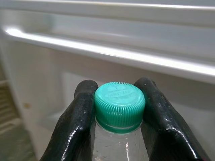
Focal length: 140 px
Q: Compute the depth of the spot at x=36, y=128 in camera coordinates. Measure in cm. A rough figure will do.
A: 31
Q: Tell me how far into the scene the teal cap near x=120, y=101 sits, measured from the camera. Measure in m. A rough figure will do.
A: 0.07
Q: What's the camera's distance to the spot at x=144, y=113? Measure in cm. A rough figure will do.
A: 7
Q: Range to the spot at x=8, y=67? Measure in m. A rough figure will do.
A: 0.24
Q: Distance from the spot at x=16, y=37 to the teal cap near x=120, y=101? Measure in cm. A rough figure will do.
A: 20
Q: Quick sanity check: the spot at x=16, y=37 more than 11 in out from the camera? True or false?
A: False
